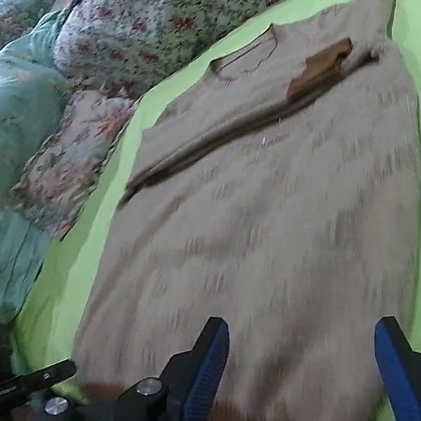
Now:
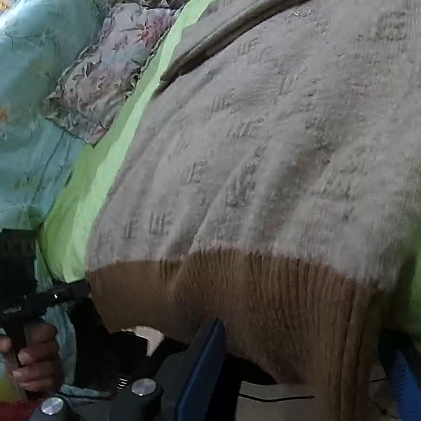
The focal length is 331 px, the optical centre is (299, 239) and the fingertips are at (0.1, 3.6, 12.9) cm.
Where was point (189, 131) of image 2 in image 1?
[166, 273]
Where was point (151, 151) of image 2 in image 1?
[129, 281]
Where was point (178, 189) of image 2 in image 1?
[165, 335]
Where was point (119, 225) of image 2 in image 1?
[107, 352]
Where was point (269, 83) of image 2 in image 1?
[236, 235]
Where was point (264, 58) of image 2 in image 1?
[229, 195]
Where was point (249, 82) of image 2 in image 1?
[217, 230]
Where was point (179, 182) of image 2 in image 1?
[164, 329]
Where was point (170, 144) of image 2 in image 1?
[148, 282]
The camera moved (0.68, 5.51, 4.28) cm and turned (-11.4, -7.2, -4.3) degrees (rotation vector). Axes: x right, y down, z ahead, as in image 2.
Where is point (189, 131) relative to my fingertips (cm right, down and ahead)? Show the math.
Same point in image 1: (166, 273)
Lens distortion: too large to triangulate
Estimated depth ≈ 26.0 cm
Right of the camera ≈ -9.3 cm
Down from the camera ≈ -9.2 cm
From the fingertips = (right, down, depth) − fingertips = (-9.3, -9.2, 26.0) − (0.1, 3.6, 12.9) = (-9.4, -12.8, 13.1) cm
Between the fingers? no
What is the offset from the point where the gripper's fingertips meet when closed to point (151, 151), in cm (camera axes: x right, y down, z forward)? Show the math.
Same point in image 1: (129, 281)
Lens distortion: too large to triangulate
Estimated depth ≈ 30.8 cm
Right of the camera ≈ -15.1 cm
Down from the camera ≈ -9.0 cm
From the fingertips = (right, down, depth) − fingertips = (-15.1, -9.0, 30.8) − (0.1, 3.6, 12.9) = (-15.2, -12.6, 17.9) cm
Between the fingers? no
